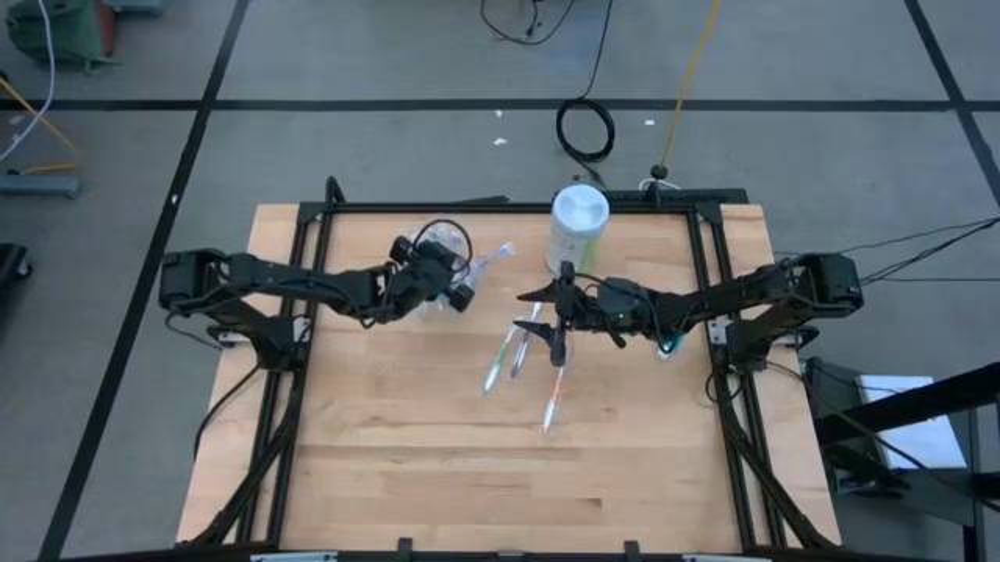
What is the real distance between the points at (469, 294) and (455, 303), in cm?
3.6
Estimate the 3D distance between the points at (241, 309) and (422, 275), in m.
0.30
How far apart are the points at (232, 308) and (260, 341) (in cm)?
11.9
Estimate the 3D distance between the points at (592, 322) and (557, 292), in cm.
8.6
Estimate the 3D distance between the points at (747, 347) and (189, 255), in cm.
91.0
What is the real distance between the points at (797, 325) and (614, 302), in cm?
30.3
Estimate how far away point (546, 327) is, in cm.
82.7
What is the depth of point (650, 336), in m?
0.79
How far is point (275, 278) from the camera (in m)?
0.71
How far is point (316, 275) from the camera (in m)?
0.76
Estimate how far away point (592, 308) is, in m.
0.83
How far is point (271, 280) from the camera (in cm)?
71.0
